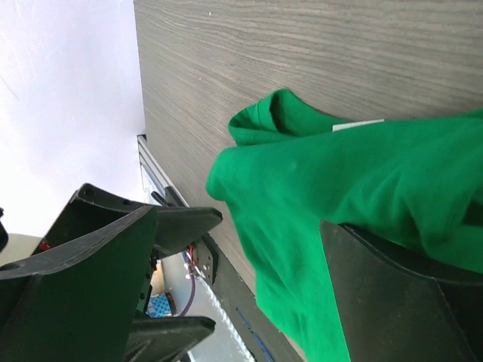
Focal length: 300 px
How far are you from the green cloth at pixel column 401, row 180? Measure from the fingertips. Answer in centimeters.
Answer:
7.7 cm.
